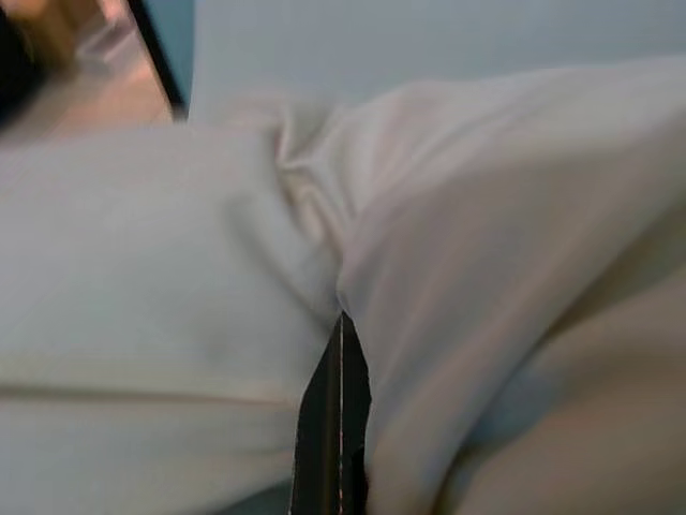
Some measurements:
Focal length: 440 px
[request] Which object lies further away from the lens, point column 337, row 440 or point column 330, row 215?
Options: point column 330, row 215 | point column 337, row 440
[reply] point column 330, row 215
[request] Which object lies further away from the lens, point column 265, row 339 or point column 347, row 223?
Options: point column 347, row 223 | point column 265, row 339
[reply] point column 347, row 223
[request] Estimate the distance from the camera to point column 388, row 140.
Options: 113mm | 474mm | 182mm | 294mm
[reply] 113mm
[request] Tell me the distance between the camera and point column 413, row 122.
Options: 163mm | 113mm
[reply] 113mm
[request] Give the depth of point column 281, row 264 relative to the camera.
Options: 103mm | 681mm | 193mm | 363mm
[reply] 103mm
